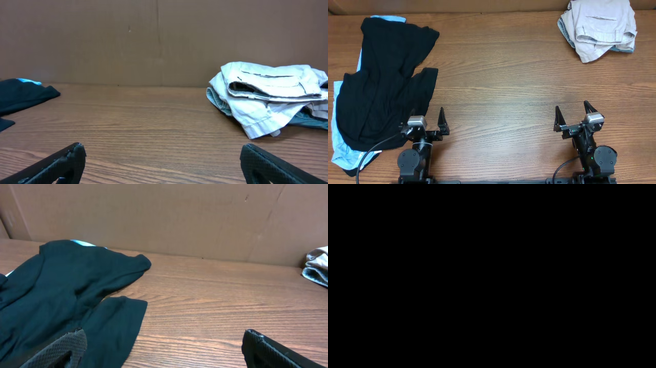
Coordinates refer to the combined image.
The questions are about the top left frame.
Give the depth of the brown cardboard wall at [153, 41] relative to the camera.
Maybe 0.570 m.
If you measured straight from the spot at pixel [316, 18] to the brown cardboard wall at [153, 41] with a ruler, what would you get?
That's roughly 0.475 m.
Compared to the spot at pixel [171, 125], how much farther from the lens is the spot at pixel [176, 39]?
By about 0.132 m.
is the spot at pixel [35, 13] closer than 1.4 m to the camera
Yes
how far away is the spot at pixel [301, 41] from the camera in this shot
The depth is 0.497 m.
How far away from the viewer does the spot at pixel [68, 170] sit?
Roughly 0.080 m from the viewpoint.
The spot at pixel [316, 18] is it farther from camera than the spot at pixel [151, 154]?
Yes
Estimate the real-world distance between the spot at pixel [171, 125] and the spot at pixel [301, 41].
The distance is about 0.470 m.
